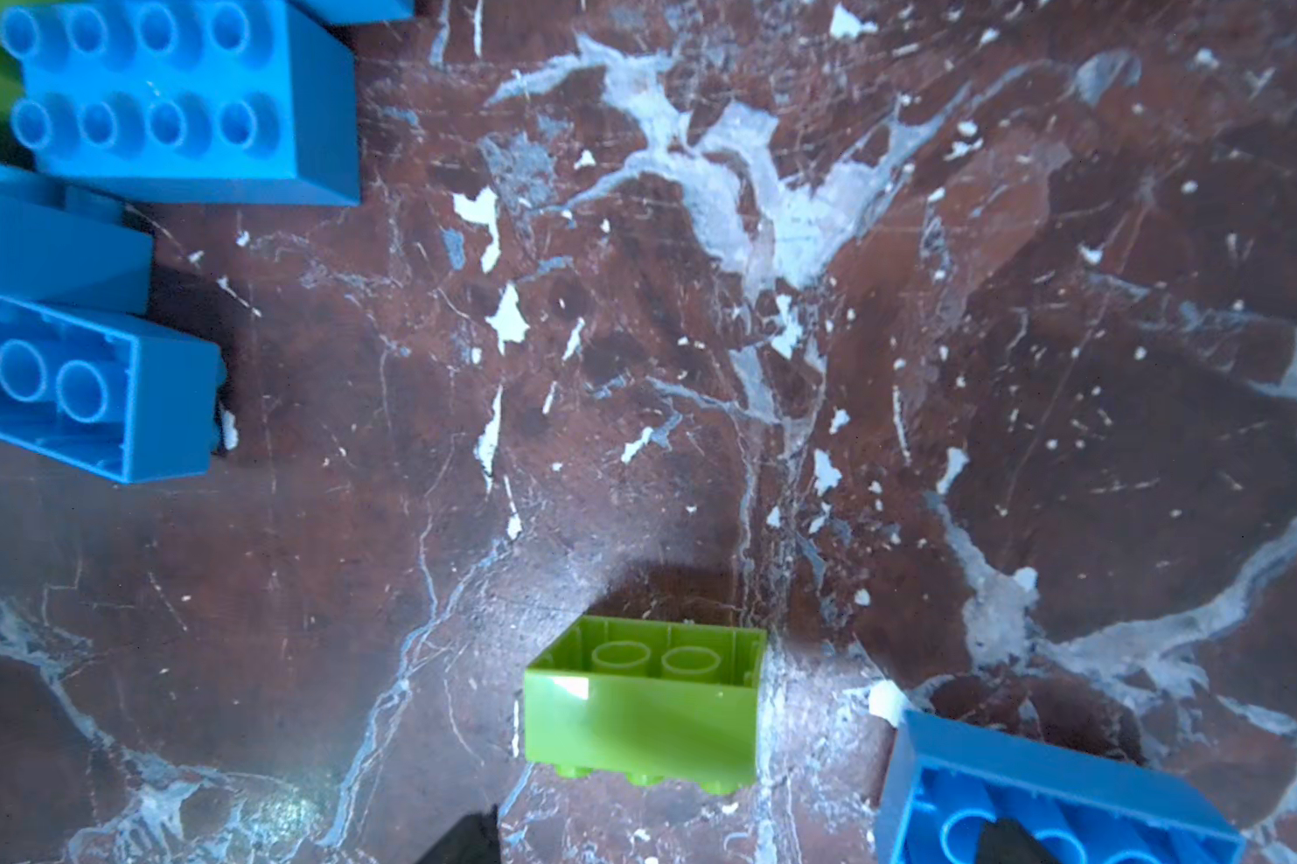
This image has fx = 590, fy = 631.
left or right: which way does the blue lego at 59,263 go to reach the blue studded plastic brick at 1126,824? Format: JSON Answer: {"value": "right"}
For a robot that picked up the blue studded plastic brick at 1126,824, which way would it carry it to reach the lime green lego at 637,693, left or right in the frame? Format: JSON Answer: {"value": "left"}
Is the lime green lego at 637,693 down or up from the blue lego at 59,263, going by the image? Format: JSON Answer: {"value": "down"}
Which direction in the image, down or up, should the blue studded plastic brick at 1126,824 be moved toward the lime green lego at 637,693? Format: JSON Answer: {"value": "up"}
